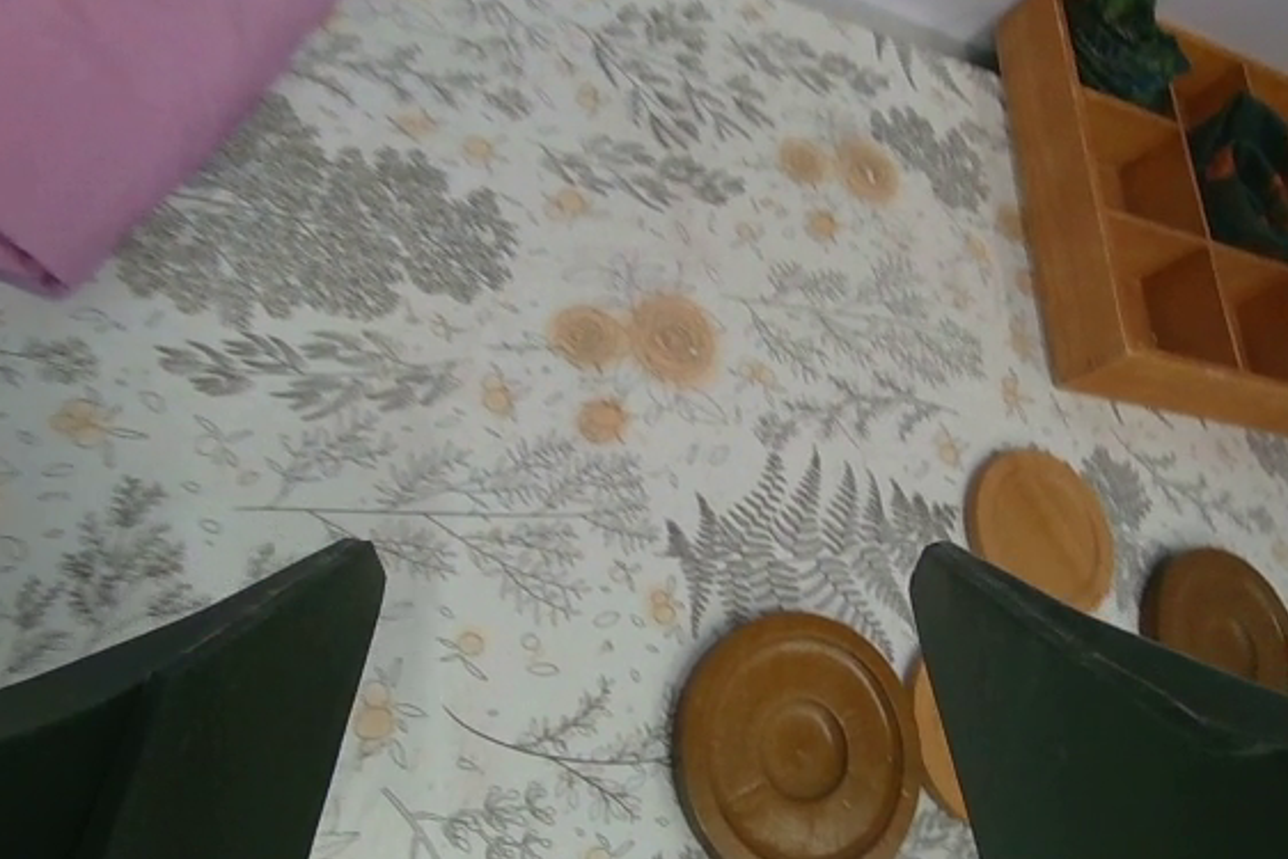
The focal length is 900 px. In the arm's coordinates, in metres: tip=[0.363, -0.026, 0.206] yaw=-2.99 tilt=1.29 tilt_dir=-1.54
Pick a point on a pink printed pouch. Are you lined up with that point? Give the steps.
Pink printed pouch: pixel (113, 21)
Spot straight below the gripper: (437, 690)
Offset right in the image ≈ -0.138 m
Offset up in the image ≈ 0.209 m
Image right, in the arm's axes = (cos(yaw), sin(yaw)) = (cos(-2.99), sin(-2.99)) = (-0.989, -0.151)
Image up, in the arm's axes = (-sin(yaw), cos(yaw)) = (0.151, -0.989)
Move = offset right · image right + offset up · image up = -0.138 · (-0.989, -0.151) + 0.209 · (0.151, -0.989) = (0.168, -0.186) m
New position = tip + move = (0.363, -0.026) + (0.168, -0.186) = (0.531, -0.212) m
Length of the move = √(0.168² + (-0.186)²) = 0.251 m
Lined up (within 0.02 m)? 0.251 ≥ 0.02, so no
